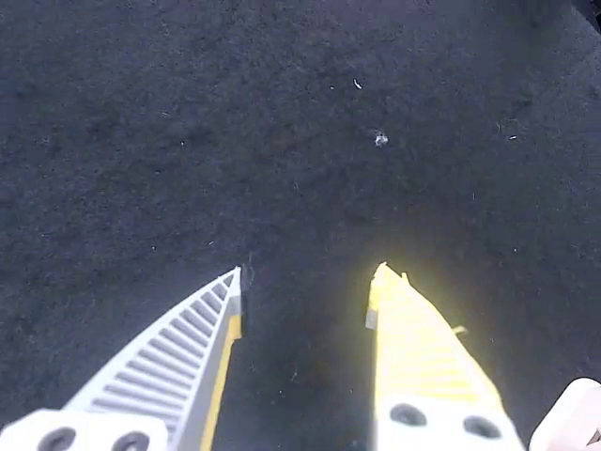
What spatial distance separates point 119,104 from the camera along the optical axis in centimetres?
21.9

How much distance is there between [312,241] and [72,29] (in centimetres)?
16.8

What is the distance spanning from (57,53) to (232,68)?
9.0 centimetres

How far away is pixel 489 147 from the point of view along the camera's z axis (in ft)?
0.939

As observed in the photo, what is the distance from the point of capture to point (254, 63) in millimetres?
251

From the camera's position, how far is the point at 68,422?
7.1cm

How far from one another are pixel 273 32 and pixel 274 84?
3.7 cm

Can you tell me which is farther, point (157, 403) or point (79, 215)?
point (79, 215)

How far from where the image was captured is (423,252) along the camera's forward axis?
0.800 feet

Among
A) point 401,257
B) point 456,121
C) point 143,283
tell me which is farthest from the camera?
point 456,121

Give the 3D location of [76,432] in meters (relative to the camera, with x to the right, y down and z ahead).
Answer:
(-0.034, 0.035, 0.069)

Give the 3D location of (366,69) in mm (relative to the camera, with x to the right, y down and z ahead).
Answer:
(50, -96, 275)

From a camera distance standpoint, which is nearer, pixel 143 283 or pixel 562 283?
pixel 143 283

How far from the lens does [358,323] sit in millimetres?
219

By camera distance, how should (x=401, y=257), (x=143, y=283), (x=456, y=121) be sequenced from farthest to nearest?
(x=456, y=121), (x=401, y=257), (x=143, y=283)

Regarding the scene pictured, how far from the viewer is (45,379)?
174 mm

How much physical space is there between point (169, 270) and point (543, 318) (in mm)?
217

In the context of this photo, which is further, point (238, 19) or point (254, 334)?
point (238, 19)

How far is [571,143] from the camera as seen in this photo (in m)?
0.313

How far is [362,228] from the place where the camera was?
23.7 centimetres

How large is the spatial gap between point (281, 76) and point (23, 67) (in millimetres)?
133

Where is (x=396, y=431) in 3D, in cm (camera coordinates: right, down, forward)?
(1.8, 3.6, 7.3)

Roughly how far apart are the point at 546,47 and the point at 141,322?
359mm
